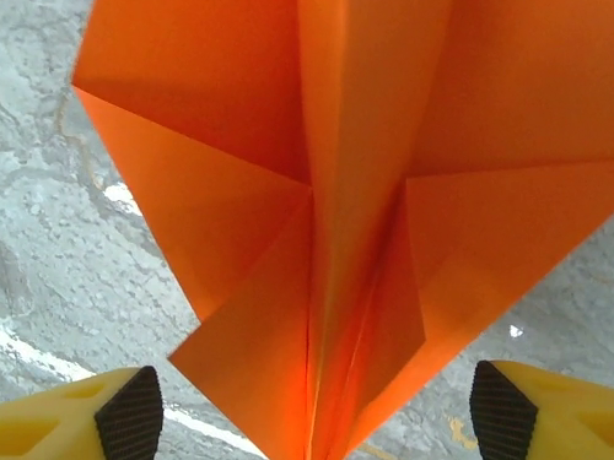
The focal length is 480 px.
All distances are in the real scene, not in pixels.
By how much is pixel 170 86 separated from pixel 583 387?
84mm

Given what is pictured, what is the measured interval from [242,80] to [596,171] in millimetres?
58

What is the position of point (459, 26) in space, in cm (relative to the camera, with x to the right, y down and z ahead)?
(2.4, -3.2, 7.3)

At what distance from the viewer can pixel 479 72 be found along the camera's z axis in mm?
74

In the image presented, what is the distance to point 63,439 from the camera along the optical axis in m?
0.067

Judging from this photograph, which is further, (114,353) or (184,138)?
(114,353)

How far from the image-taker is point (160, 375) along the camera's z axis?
0.147 meters

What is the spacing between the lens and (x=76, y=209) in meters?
0.135

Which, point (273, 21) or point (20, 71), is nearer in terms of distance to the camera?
point (273, 21)

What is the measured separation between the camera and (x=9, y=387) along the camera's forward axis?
0.161 m

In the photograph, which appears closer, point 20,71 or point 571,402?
point 571,402

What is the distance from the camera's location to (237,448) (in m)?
0.150

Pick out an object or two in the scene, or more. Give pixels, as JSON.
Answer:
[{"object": "plane", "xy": [383, 145]}]

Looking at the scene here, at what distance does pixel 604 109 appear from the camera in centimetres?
7.2

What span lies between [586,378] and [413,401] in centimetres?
4.4

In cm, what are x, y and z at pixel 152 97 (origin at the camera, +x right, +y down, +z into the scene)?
(-2.6, -2.3, 8.1)

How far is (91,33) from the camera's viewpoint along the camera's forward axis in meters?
0.080

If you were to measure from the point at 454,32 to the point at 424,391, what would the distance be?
0.312 feet
